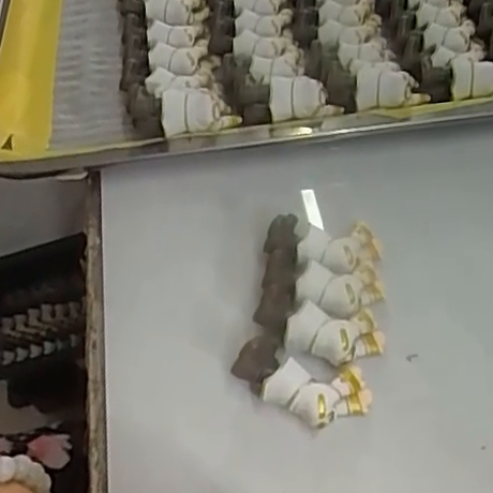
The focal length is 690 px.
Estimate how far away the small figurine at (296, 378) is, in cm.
25.6
